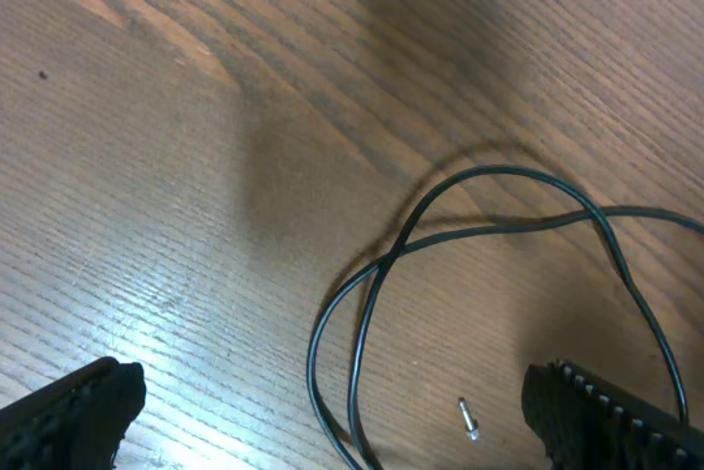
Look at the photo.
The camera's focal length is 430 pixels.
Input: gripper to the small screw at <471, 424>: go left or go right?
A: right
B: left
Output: A
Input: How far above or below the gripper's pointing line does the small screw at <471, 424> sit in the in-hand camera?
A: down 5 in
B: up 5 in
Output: A
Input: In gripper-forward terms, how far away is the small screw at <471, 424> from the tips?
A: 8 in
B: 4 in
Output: B
